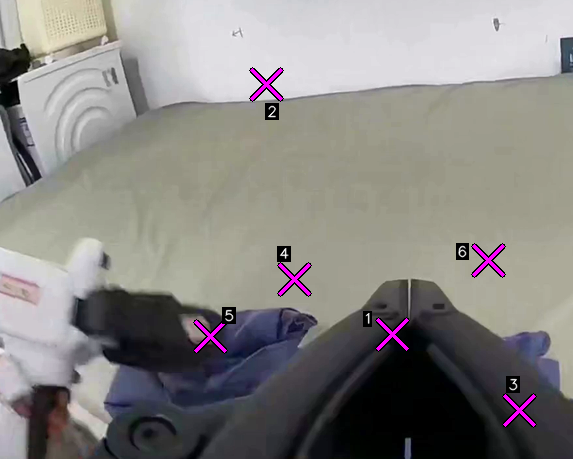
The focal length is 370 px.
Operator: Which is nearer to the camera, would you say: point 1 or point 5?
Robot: point 1
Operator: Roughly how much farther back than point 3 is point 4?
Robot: 43.5 cm
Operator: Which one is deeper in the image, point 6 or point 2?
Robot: point 2
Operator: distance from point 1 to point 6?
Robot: 38.2 cm
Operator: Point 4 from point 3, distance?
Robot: 43.7 cm
